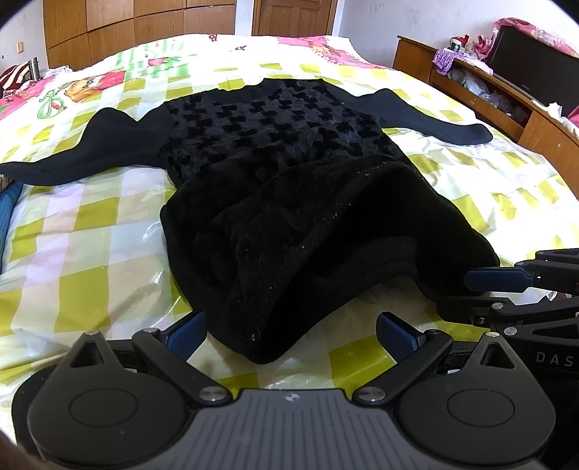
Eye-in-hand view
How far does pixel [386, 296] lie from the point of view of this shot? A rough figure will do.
0.19 m.
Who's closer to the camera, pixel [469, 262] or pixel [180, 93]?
Pixel [469, 262].
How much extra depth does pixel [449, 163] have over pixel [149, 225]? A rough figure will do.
0.11 m.
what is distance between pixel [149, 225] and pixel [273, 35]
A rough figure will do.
2.88 m.
